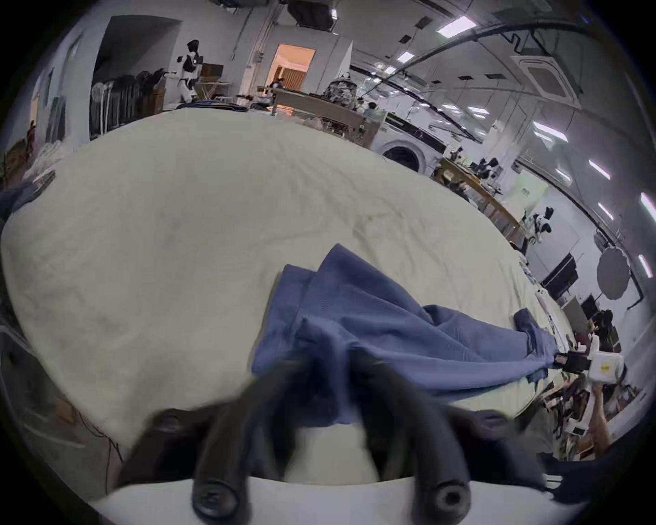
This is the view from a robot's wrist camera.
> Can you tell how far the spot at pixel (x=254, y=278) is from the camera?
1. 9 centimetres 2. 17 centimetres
2
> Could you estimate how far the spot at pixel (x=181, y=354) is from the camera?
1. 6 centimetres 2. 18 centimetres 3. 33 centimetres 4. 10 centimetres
4
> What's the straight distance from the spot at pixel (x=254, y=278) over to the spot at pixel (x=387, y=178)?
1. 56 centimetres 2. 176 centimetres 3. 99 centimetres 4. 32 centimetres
1
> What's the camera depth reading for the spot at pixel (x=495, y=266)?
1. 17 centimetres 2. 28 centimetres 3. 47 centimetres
3
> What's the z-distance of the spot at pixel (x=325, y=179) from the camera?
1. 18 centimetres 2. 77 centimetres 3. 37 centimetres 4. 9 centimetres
3
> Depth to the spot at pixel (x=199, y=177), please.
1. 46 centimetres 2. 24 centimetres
2
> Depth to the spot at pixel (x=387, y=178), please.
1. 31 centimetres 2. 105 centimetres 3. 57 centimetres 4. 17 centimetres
3
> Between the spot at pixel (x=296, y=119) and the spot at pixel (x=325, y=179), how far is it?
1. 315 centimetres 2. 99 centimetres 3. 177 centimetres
3
